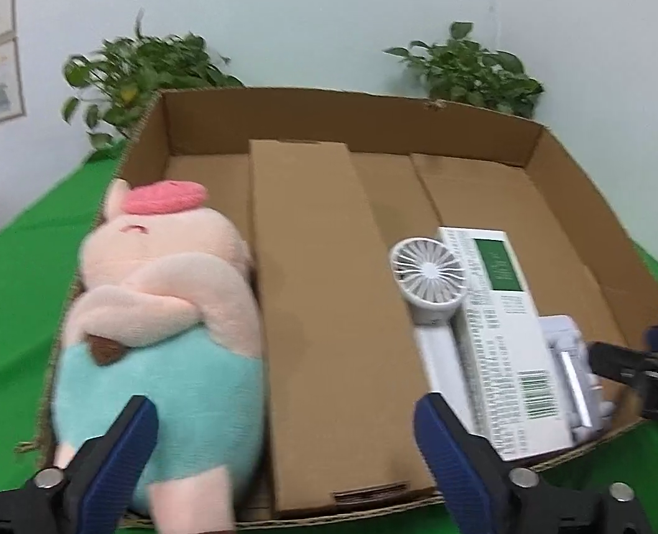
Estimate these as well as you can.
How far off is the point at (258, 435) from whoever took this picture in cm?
Depth: 16.2 cm.
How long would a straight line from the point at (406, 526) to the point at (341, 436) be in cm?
Roughly 8.9 cm.
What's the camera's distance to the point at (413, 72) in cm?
Depth: 122.8 cm.
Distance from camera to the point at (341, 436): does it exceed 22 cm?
No.
